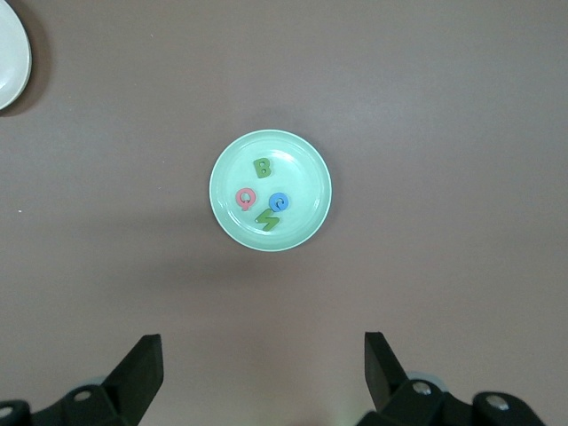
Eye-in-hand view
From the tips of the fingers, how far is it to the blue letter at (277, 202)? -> 42.2 cm
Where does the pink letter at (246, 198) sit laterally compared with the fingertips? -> Left: 5.2 cm
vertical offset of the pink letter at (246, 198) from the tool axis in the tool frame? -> Up: 3.8 cm
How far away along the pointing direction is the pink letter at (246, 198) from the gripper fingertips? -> 42.3 cm
